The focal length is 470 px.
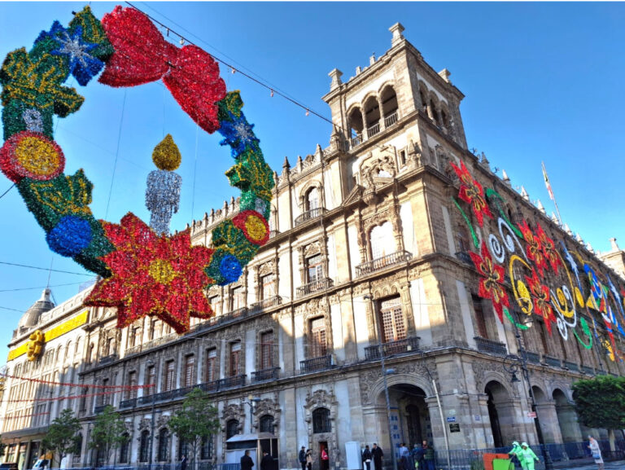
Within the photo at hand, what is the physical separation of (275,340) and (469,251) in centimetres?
1224

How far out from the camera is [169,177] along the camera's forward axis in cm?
1348

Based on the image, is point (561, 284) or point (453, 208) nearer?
point (453, 208)

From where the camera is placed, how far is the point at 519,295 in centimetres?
2766

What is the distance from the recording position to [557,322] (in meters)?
31.0

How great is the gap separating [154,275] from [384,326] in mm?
14514

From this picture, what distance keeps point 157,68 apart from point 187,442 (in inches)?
950

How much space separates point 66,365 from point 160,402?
1977 cm

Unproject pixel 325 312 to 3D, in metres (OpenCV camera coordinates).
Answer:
(0.74, 4.28, 26.09)

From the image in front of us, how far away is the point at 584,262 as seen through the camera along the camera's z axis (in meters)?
42.5

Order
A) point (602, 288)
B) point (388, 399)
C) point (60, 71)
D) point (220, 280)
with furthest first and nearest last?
1. point (602, 288)
2. point (388, 399)
3. point (220, 280)
4. point (60, 71)

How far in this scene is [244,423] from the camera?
27656 millimetres

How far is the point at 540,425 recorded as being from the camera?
24.5m

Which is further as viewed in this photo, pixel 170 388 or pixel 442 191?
pixel 170 388

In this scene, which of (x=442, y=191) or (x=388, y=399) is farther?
(x=442, y=191)

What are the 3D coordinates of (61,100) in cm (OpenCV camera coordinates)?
(-622, -333, 1170)

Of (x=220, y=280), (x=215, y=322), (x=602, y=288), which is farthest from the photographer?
(x=602, y=288)

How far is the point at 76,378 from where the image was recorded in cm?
4547

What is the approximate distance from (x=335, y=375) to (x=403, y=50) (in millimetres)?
19819

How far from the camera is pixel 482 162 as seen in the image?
109ft

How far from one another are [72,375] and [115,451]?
13.5 meters

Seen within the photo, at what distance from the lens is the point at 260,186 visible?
653 inches

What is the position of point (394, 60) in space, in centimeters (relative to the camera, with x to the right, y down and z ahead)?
(517, -1101, 2981)
